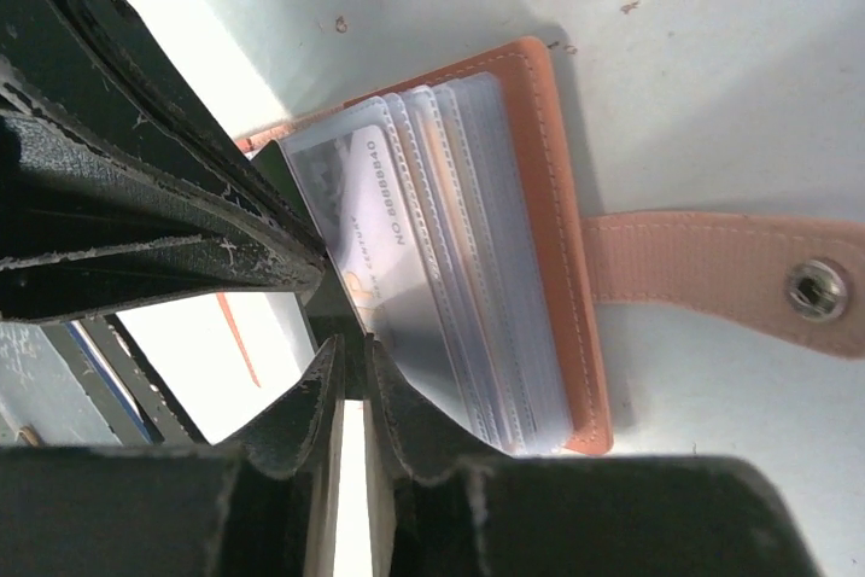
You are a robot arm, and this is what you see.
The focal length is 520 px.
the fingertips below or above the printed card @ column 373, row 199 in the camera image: below
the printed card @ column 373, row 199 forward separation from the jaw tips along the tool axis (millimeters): 13
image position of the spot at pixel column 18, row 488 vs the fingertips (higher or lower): lower
